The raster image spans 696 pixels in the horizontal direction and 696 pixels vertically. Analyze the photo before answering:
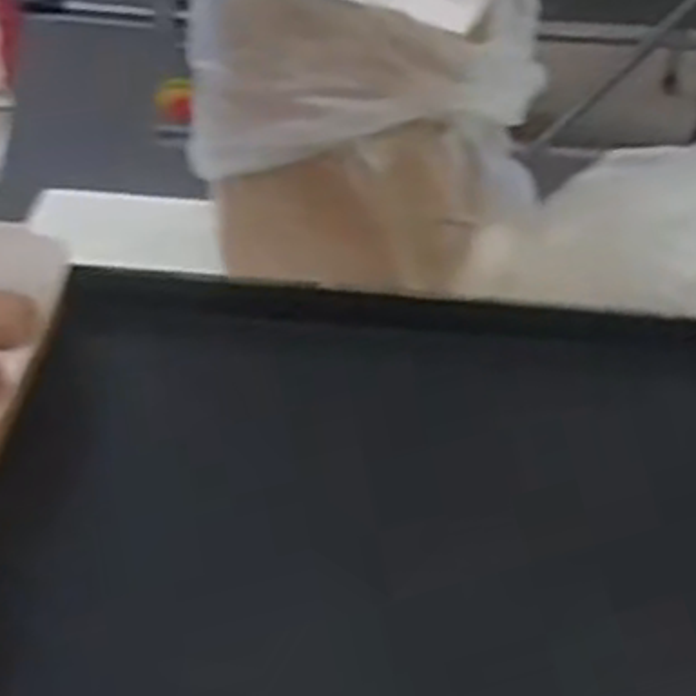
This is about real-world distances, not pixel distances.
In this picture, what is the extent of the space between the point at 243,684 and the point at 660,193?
1.371 feet

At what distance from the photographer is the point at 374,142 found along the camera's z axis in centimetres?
80.9

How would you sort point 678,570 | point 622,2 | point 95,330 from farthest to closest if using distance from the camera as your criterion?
point 622,2 → point 95,330 → point 678,570

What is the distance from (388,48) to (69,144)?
119.0 cm

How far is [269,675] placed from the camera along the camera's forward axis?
1.970 feet

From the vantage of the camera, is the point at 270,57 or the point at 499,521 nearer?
the point at 499,521

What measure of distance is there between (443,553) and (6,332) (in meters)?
0.322

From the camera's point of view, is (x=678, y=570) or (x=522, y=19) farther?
(x=522, y=19)

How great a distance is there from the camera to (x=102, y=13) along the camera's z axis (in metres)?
1.738

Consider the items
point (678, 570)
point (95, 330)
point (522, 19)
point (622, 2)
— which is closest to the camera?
point (678, 570)

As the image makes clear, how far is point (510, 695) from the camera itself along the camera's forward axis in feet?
1.895

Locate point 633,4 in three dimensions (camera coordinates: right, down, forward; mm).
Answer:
(488, -586, 2104)

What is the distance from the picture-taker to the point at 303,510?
622mm

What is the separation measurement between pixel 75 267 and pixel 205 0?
188mm

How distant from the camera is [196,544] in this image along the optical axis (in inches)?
24.45

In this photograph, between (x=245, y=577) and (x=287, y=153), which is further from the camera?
(x=287, y=153)

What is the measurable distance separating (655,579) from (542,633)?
55mm

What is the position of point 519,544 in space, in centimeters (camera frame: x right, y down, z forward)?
(7.8, 8.8, 58.4)

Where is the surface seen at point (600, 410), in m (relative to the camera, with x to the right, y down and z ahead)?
(0.116, 0.029, 0.586)

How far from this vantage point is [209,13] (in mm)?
804

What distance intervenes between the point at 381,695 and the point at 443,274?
0.364 metres

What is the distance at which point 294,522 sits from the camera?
62.0cm

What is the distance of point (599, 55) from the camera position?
77.19 inches
